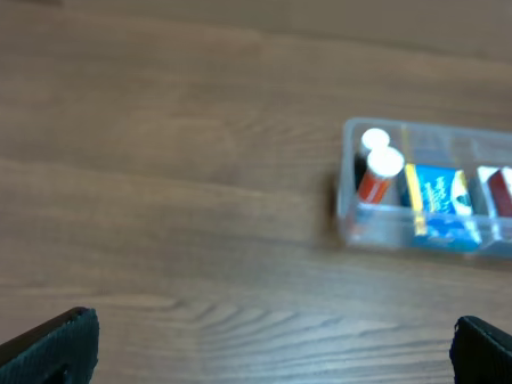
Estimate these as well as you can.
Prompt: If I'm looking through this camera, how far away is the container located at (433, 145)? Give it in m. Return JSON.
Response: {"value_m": 0.476}

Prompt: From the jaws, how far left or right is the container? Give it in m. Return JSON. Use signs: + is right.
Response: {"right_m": 0.206}

